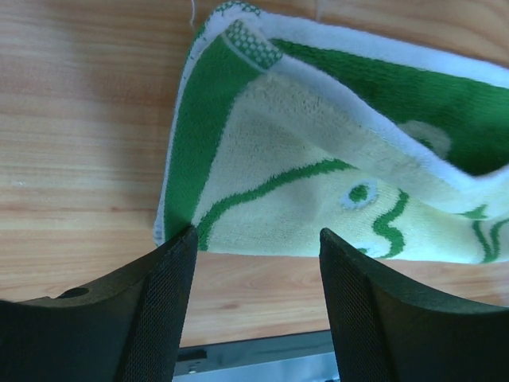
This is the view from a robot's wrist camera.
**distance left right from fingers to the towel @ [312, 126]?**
1.9 centimetres right or so.

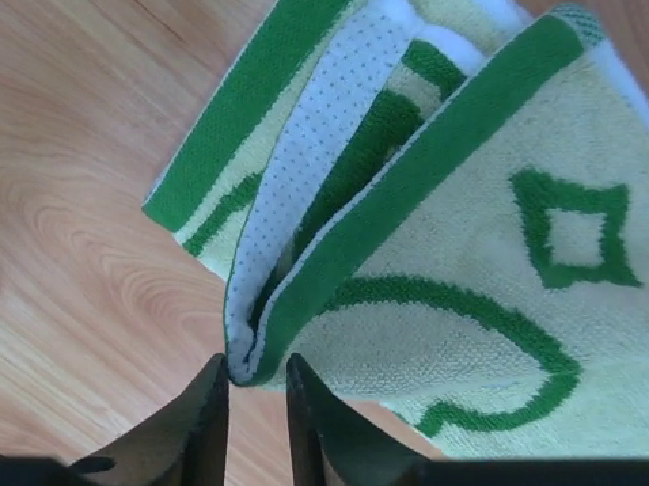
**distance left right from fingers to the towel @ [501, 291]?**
6.7 centimetres right or so.

